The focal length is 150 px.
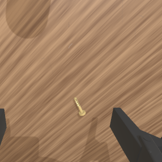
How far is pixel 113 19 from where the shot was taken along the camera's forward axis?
0.140 m

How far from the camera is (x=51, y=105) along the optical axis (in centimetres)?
16.2

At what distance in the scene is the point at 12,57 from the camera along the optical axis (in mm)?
132

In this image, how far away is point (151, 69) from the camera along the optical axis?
0.550ft

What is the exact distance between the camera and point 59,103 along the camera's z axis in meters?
0.162

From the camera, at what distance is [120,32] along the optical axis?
146 mm

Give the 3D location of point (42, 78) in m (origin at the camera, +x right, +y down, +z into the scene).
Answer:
(-0.039, -0.003, 0.147)

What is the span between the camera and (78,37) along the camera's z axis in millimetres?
139

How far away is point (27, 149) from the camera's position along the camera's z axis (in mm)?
179

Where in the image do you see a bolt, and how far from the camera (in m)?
(81, 111), 0.166 m

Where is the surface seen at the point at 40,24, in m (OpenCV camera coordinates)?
(-0.036, -0.049, 0.127)
